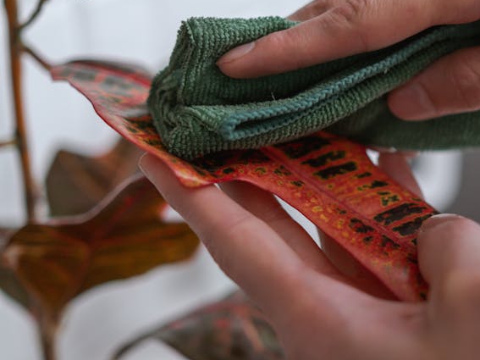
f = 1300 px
Estimate the distance between the camera and the young red leaf at pixel [283, 174].
Around 38.3 centimeters.

Depth of the folded cloth at pixel [314, 93] from the viewer?
37.8 centimeters from the camera.

Of the spot at [39, 98] and the spot at [416, 138], which one is farther from the camera?
The spot at [39, 98], I'd say.

From this vantage point, how far off is the spot at [331, 60]?
39.0 centimeters from the camera.

I'd like the distance from the camera to the spot at [294, 152].
That's 39.8 centimeters.

Say how far the young red leaf at pixel [283, 174] is from the folded cloth at pixel [314, 93].
2.6 centimeters

